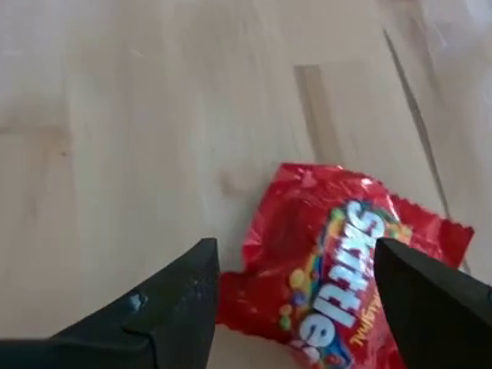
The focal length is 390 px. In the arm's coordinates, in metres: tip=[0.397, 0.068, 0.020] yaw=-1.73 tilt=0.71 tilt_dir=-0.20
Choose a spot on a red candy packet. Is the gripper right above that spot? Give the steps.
Red candy packet: pixel (301, 299)
Going straight down, the gripper lands at: (303, 266)
Offset right in the image: about -0.001 m
Offset up in the image: about -0.010 m
Image right, in the arm's axes = (cos(yaw), sin(yaw)) = (cos(-1.73), sin(-1.73)) = (-0.159, -0.987)
Image up, in the arm's axes = (-sin(yaw), cos(yaw)) = (0.987, -0.159)
Move = offset right * image right + offset up * image up = -0.001 * (-0.159, -0.987) + (-0.010) * (0.987, -0.159) = (-0.010, 0.003) m
Goal = tip + move = (0.397, 0.068) + (-0.010, 0.003) = (0.387, 0.071) m
Length of the move = sqrt((-0.010)^2 + 0.003^2) = 0.010 m
Lined up (within 0.02 m)? 0.010 < 0.02, so yes
